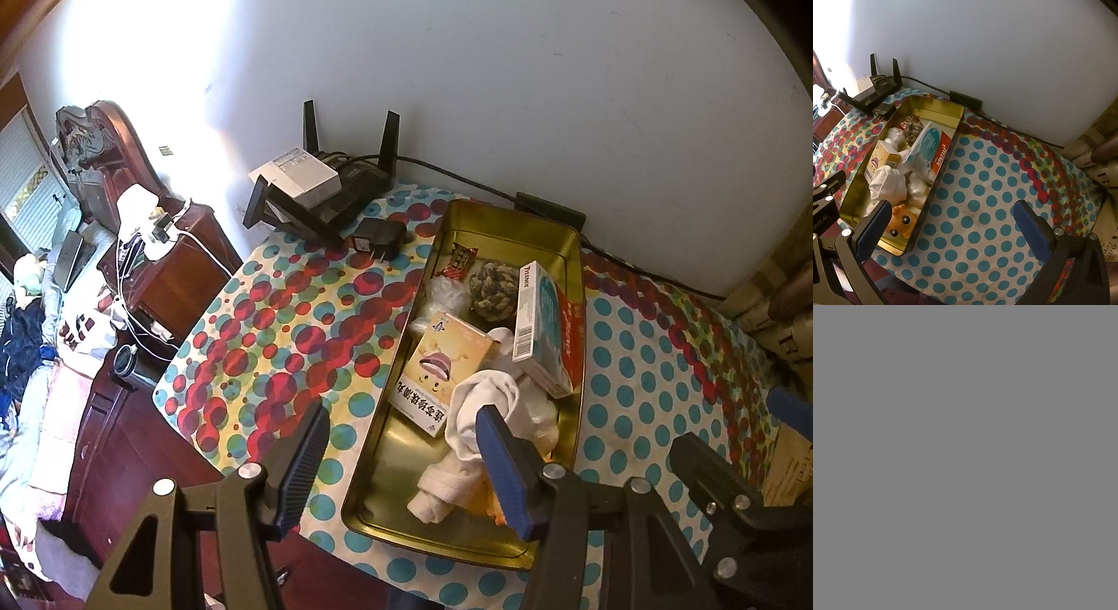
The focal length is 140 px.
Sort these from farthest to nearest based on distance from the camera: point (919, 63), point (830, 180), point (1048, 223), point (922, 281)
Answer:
point (919, 63) > point (1048, 223) > point (922, 281) > point (830, 180)

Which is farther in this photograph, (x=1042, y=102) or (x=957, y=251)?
(x=1042, y=102)

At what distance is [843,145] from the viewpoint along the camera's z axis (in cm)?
29.6

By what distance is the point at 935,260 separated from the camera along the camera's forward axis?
0.21 m

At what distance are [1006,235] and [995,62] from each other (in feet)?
1.19

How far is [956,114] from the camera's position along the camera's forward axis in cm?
35.5

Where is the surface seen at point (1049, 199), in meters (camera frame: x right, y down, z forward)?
(0.201, 0.108, 0.285)

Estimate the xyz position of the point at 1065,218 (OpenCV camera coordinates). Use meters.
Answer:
(0.247, 0.154, 0.262)

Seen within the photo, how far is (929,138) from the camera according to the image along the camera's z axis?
262 mm

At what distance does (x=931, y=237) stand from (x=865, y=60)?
2.142ft

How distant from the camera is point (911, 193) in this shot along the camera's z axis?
9.16 inches

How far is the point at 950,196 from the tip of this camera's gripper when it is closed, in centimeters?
15.2

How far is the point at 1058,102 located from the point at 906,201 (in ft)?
1.25

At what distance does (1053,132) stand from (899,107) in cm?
39.1

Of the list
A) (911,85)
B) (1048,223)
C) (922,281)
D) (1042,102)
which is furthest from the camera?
(911,85)

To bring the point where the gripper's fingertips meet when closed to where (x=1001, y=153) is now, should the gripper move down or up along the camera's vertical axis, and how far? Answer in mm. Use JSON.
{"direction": "up", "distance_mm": 40}

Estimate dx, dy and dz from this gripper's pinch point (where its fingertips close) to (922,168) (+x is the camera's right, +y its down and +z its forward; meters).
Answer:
(-0.062, -0.015, 0.109)

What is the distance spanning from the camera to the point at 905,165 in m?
0.23

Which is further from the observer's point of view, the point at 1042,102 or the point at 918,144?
the point at 1042,102

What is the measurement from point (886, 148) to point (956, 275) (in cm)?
27.0

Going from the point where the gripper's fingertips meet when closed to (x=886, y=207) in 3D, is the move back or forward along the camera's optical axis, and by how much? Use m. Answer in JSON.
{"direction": "back", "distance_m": 0.041}

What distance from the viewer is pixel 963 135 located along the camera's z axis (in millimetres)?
345

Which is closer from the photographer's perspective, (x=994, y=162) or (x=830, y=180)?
(x=830, y=180)

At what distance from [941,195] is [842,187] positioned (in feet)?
0.81

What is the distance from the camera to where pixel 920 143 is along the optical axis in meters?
0.25

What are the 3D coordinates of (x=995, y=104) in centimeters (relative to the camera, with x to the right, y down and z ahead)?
(8.0, -12.8, 36.4)

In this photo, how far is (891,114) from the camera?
1.132 ft
